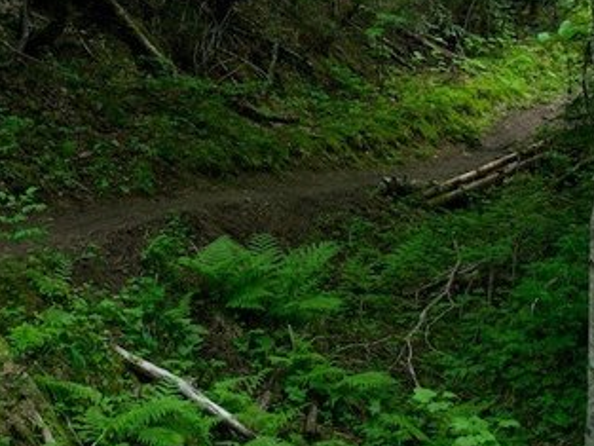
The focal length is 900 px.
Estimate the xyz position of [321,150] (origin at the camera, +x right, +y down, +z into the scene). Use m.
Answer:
(0.39, -1.22, 15.27)

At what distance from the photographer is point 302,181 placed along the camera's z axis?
14.1 metres

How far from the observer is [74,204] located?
10977 millimetres

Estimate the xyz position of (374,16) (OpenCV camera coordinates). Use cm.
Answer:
(174, -469, 2058)

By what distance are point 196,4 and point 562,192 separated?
7524 millimetres

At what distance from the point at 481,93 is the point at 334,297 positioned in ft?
38.4

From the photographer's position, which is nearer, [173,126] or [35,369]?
[35,369]

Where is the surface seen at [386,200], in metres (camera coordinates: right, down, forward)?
(1.30, -0.37, 13.96)

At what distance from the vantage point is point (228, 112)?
48.6 feet

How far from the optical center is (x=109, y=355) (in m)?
7.63

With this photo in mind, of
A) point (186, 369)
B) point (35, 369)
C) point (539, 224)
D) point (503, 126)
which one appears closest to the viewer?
point (35, 369)

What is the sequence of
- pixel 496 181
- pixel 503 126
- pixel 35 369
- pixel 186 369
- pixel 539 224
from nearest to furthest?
pixel 35 369
pixel 186 369
pixel 539 224
pixel 496 181
pixel 503 126

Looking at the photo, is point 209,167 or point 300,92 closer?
point 209,167

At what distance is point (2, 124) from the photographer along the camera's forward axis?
11764mm

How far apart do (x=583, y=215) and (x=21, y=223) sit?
6.65 m

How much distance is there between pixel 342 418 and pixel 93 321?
229 cm

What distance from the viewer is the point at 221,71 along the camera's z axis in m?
16.7

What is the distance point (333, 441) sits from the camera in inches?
293

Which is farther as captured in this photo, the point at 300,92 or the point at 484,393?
the point at 300,92

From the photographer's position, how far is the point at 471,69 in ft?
70.2

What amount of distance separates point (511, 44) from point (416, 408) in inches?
688

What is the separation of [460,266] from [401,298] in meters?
0.87

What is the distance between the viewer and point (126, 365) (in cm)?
767
